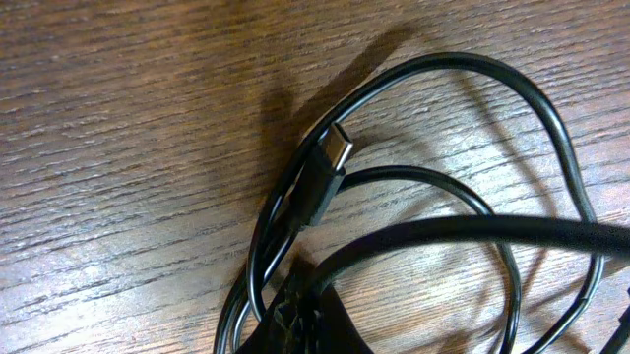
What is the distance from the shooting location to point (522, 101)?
0.084 meters

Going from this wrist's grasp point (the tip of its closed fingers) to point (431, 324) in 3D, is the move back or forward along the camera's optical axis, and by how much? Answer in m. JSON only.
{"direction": "forward", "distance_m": 0.023}

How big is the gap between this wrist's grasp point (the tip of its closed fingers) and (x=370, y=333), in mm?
35

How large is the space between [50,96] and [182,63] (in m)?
0.027

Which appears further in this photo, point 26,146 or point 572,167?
point 572,167

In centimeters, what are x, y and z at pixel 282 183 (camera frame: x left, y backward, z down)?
(0.8, -7.9, 0.1)

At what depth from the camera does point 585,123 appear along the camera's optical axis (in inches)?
3.60

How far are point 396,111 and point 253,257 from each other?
0.052 m

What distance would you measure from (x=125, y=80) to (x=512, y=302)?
143 millimetres

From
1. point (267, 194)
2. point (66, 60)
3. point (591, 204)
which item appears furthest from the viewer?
point (591, 204)

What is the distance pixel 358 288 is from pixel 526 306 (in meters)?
0.075

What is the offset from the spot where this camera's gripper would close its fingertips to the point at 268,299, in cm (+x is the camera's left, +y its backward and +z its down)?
(1.3, -0.1, 0.3)

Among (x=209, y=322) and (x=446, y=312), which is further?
(x=446, y=312)

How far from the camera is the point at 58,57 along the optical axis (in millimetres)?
60

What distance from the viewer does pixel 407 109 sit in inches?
3.11

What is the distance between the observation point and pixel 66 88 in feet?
0.205

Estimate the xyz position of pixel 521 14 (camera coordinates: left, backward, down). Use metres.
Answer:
(-0.048, -0.074, -0.038)

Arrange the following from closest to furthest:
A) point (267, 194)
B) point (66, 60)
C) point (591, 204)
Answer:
point (66, 60)
point (267, 194)
point (591, 204)

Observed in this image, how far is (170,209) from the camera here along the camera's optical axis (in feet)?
0.256

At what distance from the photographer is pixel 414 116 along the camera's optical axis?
80 millimetres

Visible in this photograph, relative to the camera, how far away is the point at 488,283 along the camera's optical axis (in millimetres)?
115

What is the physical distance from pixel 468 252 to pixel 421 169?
3.9cm

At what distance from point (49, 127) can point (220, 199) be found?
0.124 feet

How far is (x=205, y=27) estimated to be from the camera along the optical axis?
6.3 cm

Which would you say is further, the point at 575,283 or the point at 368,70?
the point at 575,283

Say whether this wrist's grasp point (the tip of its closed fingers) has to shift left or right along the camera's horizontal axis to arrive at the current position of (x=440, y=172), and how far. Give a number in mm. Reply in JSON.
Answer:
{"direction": "right", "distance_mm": 36}

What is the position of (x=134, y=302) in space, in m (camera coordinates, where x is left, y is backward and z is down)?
(0.050, -0.088, 0.035)
